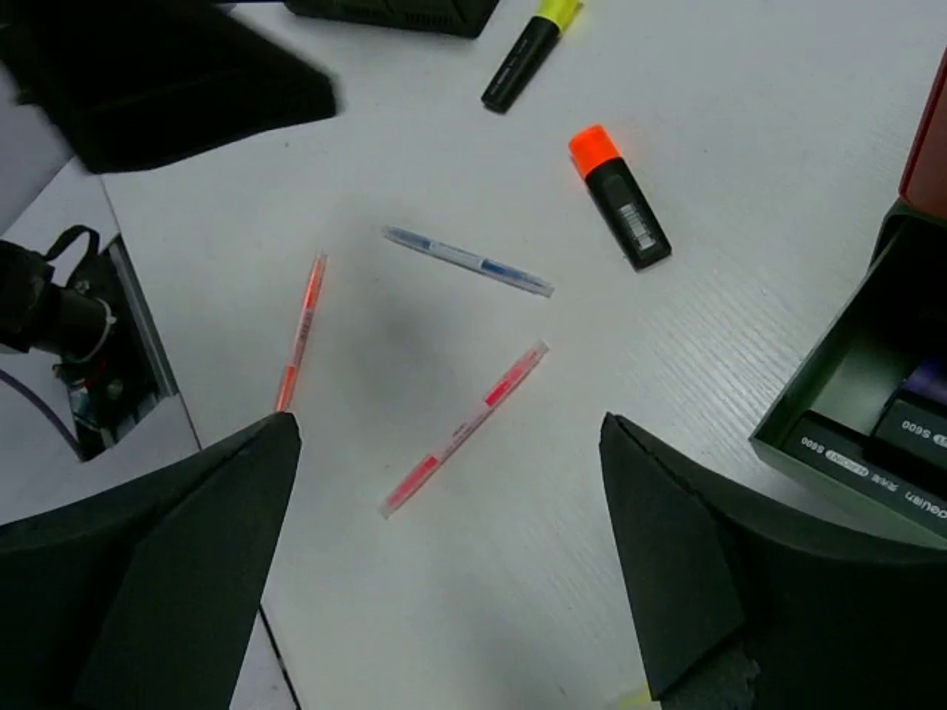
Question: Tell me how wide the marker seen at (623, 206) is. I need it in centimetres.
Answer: around 2.7 cm

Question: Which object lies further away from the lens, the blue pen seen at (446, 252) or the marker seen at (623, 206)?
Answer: the blue pen

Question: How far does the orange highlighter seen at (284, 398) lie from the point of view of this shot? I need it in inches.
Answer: around 17.7 in

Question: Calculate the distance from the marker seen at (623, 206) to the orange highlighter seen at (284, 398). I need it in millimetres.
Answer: around 285 mm

